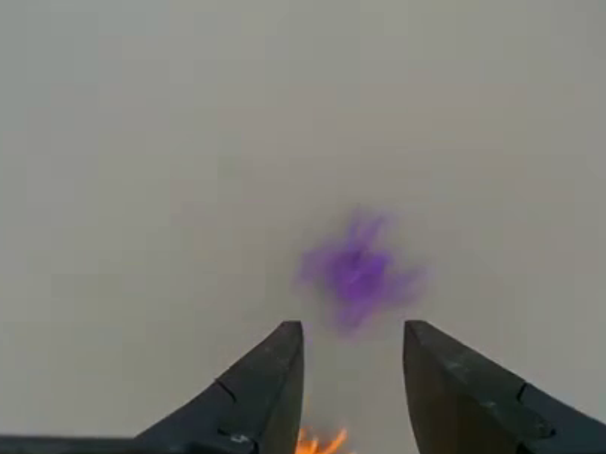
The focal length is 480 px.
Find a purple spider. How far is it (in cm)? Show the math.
Pixel: (346, 265)
Endpoints: (337, 241), (387, 304)
Size in pixels = sqrt((387 - 337)^2 + (304 - 241)^2) = 80 px
Actual size ≈ 2.4 cm
Distance from the camera = focal length * actual size / size in pixels = 480 * 2.4 / 80 = 14.4 cm
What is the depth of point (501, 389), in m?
0.071
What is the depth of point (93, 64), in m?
0.152
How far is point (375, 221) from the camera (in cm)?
14.5
